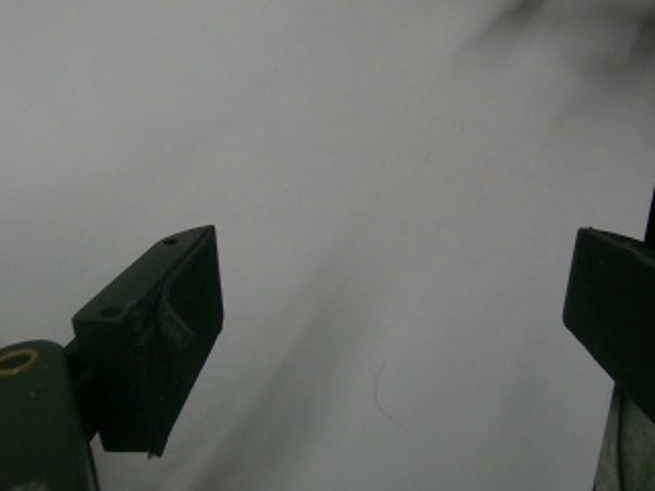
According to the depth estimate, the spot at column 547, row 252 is 200mm from the camera.
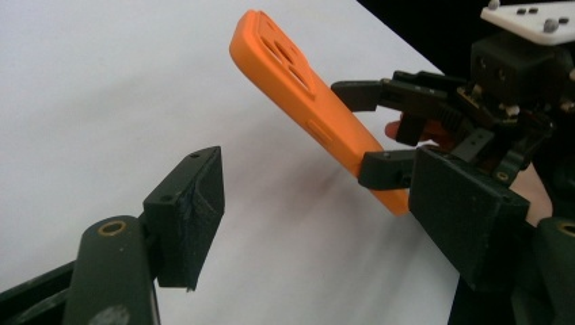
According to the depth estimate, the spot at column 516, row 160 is 157mm from the camera.
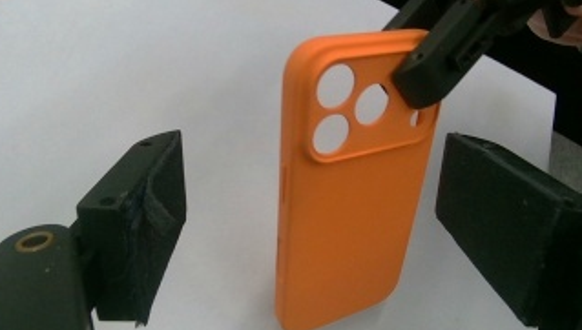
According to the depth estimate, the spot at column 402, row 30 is 162mm from the camera.
